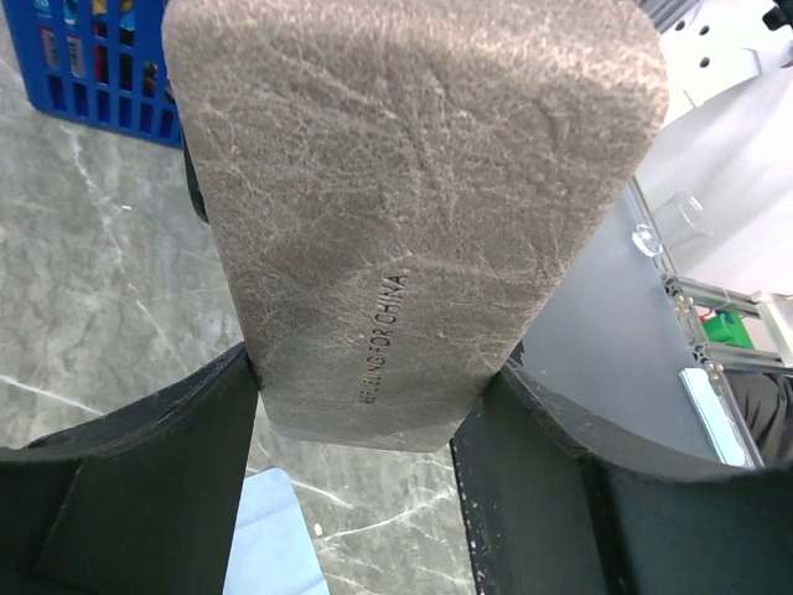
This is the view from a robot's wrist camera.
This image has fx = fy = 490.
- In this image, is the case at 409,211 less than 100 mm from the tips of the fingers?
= yes
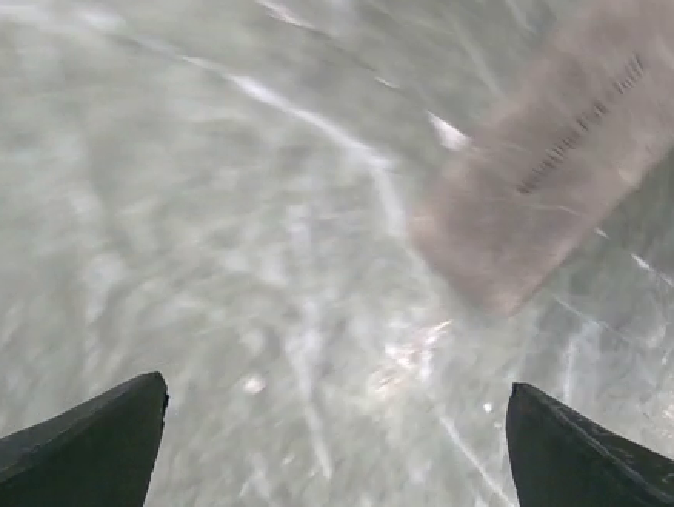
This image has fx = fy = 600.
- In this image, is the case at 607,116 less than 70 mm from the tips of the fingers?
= no
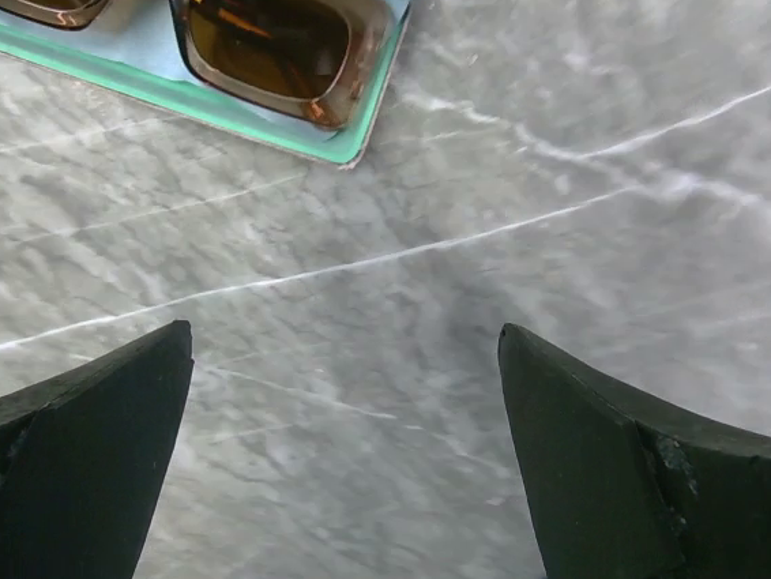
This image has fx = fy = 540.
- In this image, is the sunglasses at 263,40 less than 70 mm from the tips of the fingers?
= no
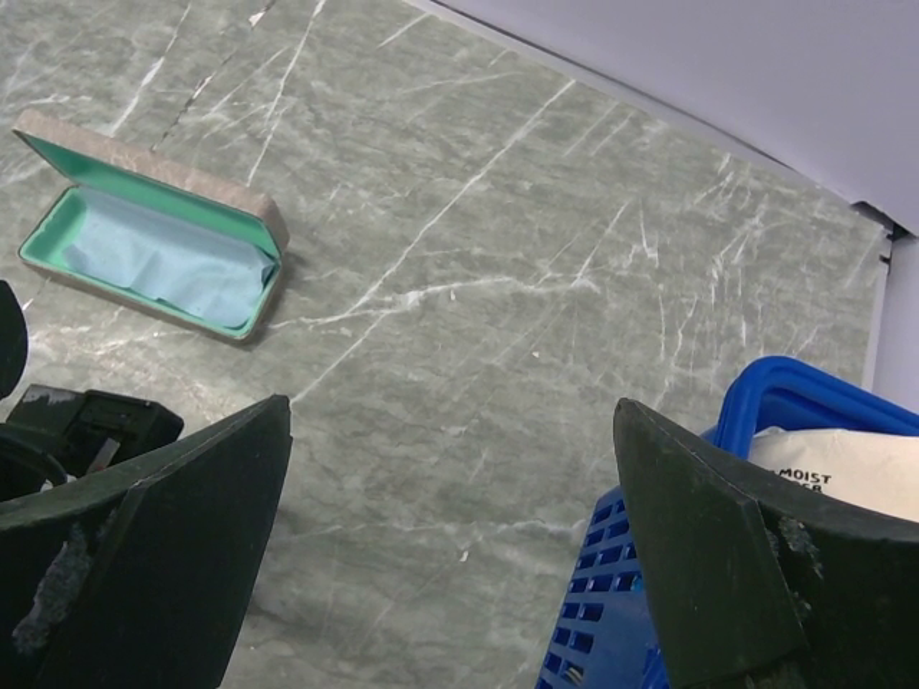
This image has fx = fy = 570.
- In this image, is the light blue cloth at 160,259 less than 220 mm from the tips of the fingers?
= no
